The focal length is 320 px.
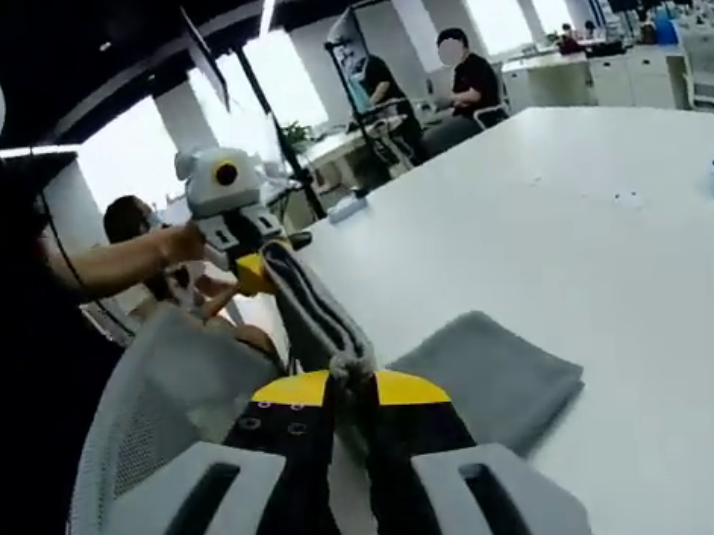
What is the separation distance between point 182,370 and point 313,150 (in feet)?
9.029

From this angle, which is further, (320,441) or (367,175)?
(367,175)

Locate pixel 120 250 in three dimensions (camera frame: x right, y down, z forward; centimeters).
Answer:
(-34.0, -1.3, 37.0)

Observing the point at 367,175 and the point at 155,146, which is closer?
the point at 367,175

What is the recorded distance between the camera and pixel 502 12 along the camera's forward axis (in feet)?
12.917

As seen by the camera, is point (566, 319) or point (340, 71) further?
point (340, 71)

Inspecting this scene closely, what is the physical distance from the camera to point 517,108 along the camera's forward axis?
2.852 meters

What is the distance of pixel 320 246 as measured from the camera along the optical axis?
785mm

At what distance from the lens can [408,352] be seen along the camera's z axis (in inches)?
14.81

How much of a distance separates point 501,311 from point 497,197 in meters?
0.321

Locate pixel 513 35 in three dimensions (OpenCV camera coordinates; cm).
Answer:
(293.1, -404.6, 412.3)

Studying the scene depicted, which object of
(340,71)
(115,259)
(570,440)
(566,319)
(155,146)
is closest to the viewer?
(570,440)

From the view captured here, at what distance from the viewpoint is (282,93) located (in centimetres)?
410.4

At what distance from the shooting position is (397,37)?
159.95 inches

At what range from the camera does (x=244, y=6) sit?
9.185 ft

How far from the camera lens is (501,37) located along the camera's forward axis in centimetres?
407.3

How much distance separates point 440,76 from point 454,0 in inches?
61.09

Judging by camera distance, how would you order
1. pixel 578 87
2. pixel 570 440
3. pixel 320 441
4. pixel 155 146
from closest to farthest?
pixel 320 441
pixel 570 440
pixel 578 87
pixel 155 146

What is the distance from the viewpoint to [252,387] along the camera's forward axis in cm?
36.8

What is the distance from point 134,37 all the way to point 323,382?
403.1 centimetres

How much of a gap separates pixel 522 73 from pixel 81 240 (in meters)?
6.438

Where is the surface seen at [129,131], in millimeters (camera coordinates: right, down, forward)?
(-3426, -1950, 3580)

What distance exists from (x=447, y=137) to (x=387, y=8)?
3.610 meters
